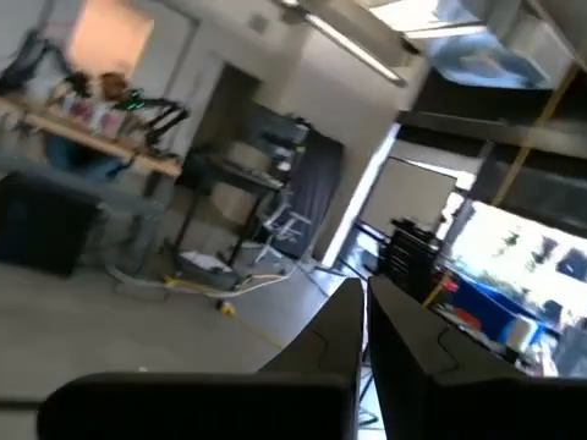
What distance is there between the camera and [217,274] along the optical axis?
3236mm

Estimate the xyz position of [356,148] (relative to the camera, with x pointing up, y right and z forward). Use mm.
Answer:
(853, 758, 4695)

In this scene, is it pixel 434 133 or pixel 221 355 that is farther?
pixel 434 133

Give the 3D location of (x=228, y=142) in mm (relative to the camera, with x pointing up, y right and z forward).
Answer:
(815, -679, 4232)

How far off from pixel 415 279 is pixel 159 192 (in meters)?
1.875

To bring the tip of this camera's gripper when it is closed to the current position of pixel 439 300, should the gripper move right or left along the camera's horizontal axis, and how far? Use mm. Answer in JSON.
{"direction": "right", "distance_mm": 919}

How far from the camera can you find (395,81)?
4.601 meters

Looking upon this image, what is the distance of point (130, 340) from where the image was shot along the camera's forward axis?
2.147 meters

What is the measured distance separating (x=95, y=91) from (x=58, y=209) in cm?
75.7

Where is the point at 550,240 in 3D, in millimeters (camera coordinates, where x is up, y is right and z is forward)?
(-181, 2305, 3354)

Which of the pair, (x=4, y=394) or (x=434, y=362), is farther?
(x=4, y=394)

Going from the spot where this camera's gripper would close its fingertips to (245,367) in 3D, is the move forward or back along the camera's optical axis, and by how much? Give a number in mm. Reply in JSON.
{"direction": "forward", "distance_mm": 2215}

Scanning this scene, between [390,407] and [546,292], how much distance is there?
12.853ft

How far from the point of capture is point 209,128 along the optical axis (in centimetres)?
414.2

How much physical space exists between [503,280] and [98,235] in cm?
354.8

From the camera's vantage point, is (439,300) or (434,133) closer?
(439,300)

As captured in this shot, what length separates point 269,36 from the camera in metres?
4.136

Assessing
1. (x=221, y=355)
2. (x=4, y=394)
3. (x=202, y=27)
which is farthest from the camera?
(x=202, y=27)

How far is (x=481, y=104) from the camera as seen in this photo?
4203mm

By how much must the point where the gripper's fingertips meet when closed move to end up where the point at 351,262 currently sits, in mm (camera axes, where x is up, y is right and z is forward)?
(-491, 690, 4644)

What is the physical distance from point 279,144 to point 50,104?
204.5 cm

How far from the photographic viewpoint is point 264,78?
4.220m

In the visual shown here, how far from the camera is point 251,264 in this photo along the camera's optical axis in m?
3.941

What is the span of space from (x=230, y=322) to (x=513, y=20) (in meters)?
3.434

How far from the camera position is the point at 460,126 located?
431.1cm

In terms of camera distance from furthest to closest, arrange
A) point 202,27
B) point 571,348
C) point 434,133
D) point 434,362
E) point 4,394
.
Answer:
point 434,133
point 202,27
point 571,348
point 4,394
point 434,362

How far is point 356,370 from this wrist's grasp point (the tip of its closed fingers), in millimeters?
50
